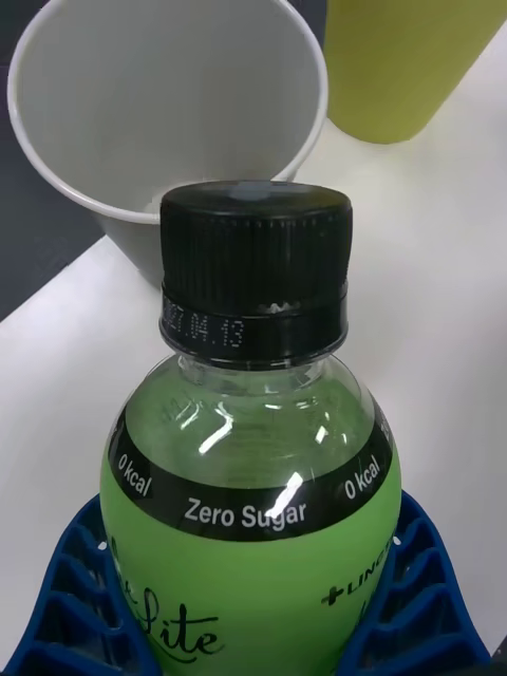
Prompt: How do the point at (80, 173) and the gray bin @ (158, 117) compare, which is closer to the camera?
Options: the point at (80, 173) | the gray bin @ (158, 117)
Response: the point at (80, 173)

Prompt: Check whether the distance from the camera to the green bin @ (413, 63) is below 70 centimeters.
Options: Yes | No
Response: Yes

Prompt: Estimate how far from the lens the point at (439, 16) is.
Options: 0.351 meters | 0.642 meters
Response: 0.351 meters

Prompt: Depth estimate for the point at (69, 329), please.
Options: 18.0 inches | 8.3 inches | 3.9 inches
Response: 18.0 inches

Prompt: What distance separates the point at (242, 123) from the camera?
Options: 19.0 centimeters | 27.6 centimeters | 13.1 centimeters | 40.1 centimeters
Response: 40.1 centimeters

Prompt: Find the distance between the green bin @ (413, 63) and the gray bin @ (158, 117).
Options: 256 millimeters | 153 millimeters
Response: 256 millimeters

